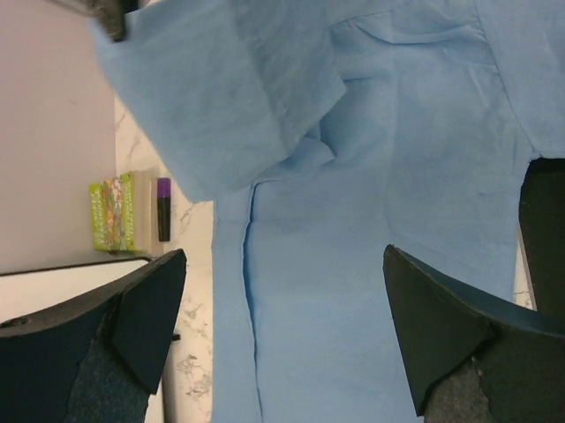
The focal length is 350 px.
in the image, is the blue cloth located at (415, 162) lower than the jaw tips no
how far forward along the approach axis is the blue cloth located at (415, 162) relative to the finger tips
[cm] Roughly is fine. about 14 centimeters
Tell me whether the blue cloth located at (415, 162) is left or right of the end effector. right
